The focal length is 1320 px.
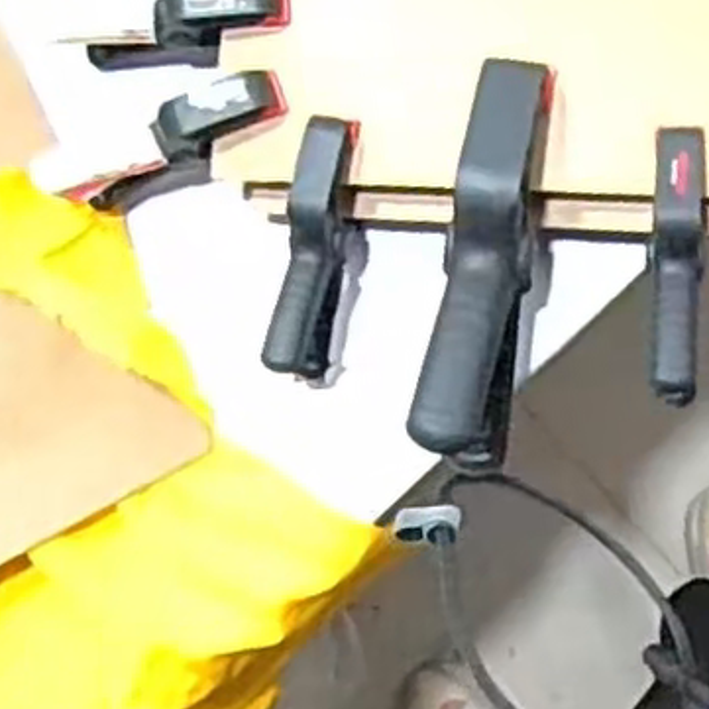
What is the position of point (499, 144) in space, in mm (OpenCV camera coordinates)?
(59, -85, 530)

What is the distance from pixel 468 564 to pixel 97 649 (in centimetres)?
78.0

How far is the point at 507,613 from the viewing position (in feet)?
4.50

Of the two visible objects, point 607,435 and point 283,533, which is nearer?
point 283,533

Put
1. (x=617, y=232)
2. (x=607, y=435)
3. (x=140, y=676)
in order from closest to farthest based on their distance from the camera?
(x=617, y=232)
(x=140, y=676)
(x=607, y=435)

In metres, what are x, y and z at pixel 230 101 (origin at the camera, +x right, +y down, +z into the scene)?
(-0.055, -0.113, 0.587)

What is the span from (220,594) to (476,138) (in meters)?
0.25

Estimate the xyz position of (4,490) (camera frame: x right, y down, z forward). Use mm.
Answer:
(-162, 63, 639)

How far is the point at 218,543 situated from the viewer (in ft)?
2.06

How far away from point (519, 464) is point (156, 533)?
0.71 m

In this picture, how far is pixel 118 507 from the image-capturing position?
637 millimetres

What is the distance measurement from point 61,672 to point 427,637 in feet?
2.54

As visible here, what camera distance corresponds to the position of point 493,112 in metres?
0.53

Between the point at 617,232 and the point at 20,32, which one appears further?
the point at 20,32

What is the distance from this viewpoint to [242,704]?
0.71 m

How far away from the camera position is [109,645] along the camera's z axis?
2.098 ft

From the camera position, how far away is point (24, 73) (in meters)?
0.67

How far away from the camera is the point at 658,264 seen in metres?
0.54

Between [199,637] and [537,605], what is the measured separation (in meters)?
0.79

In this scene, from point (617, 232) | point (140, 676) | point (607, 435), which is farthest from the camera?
point (607, 435)

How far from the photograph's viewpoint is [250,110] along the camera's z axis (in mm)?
581

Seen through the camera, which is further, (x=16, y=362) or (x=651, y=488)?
(x=651, y=488)

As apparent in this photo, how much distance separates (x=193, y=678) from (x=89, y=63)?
30.2 centimetres
